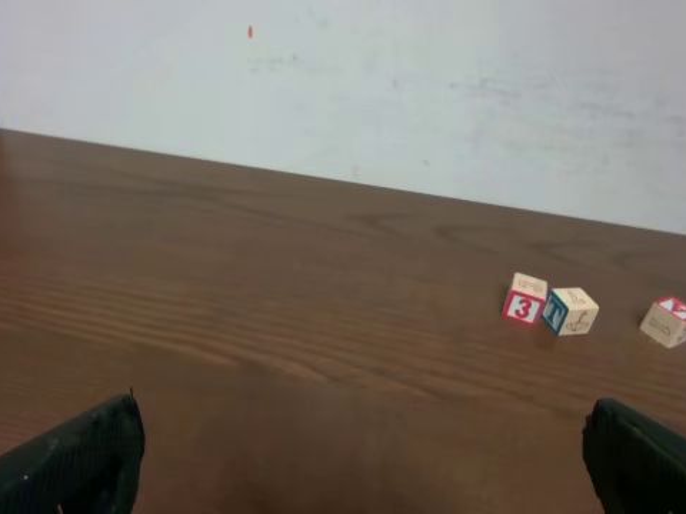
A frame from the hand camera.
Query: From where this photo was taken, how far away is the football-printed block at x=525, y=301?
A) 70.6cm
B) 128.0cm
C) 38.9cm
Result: C
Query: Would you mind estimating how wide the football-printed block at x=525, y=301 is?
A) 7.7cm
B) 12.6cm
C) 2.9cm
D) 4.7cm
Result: C
